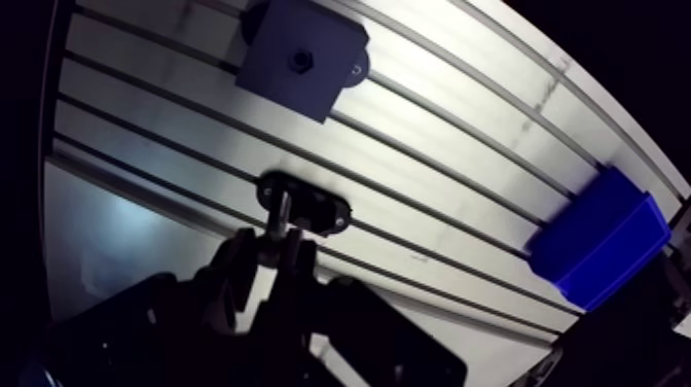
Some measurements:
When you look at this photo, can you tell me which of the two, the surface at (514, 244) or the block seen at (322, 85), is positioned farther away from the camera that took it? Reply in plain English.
Comparing the surface at (514, 244) with the block seen at (322, 85), the object at greater depth is the surface at (514, 244).
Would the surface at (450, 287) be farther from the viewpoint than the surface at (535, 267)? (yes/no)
Yes
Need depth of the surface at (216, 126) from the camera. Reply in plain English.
The surface at (216, 126) is at a depth of 0.367 meters.
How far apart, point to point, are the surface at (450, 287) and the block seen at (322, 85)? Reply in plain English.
The distance separating the surface at (450, 287) and the block seen at (322, 85) is roughly 0.327 meters.
